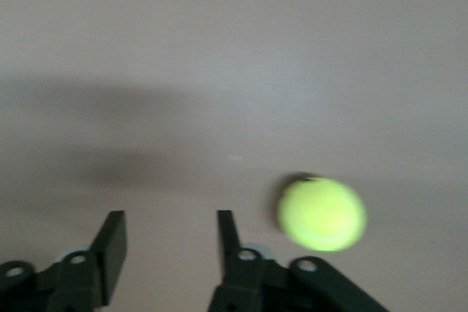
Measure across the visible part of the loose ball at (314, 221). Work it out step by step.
Real size: about 6.5 cm
Opposite edges: (306, 248), (329, 179)
Size in pixels = sqrt((329 - 306)^2 + (248 - 179)^2) = 73 px
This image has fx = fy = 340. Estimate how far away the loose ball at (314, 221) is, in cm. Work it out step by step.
Distance from the camera = focal length * real size / size in pixels = 340 * 6.5 / 73 = 30.3 cm
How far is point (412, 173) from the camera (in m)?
0.345
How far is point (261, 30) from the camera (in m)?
0.337
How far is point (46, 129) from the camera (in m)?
0.333
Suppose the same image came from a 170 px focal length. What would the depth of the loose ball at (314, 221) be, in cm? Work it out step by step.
Distance from the camera = focal length * real size / size in pixels = 170 * 6.5 / 73 = 15.1 cm
